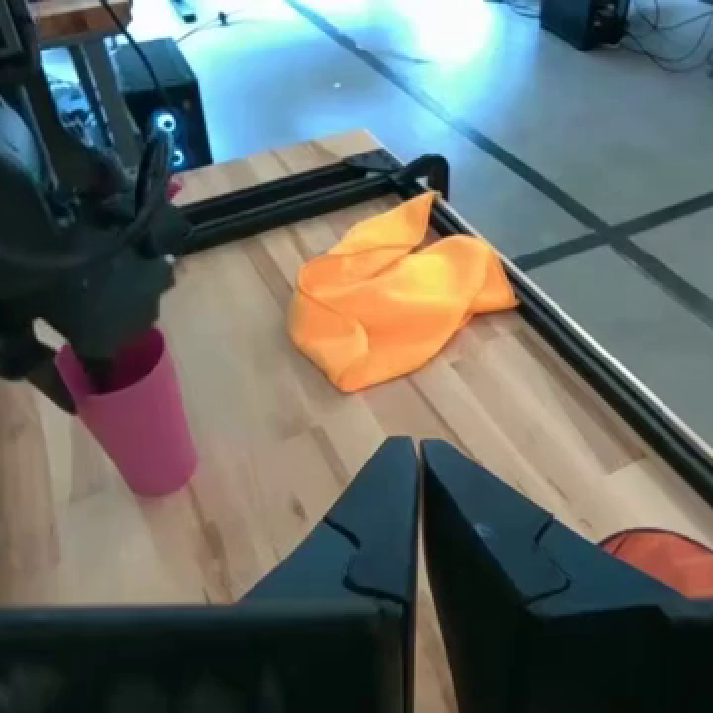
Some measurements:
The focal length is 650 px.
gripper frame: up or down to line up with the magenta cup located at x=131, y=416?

The gripper should go down.

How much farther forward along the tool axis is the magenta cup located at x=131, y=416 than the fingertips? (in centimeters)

Close to 29.9 cm.

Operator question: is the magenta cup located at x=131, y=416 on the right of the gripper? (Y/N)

N

